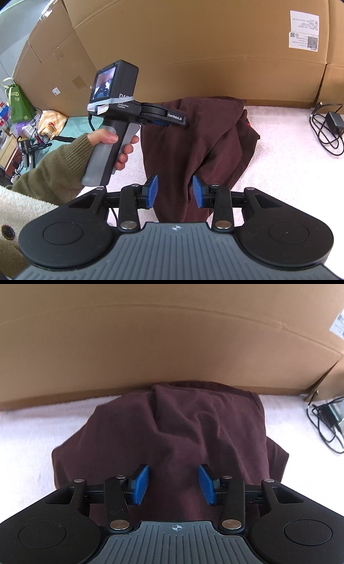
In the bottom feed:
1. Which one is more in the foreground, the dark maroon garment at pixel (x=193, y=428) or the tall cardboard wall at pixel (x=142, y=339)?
The dark maroon garment
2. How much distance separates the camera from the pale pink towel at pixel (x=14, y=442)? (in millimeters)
219 millimeters
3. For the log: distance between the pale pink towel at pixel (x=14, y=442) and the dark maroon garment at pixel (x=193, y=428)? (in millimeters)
271 millimeters
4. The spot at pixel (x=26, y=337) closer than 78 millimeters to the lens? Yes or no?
No
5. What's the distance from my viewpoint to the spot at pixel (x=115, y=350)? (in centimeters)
21.2 centimeters
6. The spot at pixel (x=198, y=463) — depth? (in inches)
5.5 inches
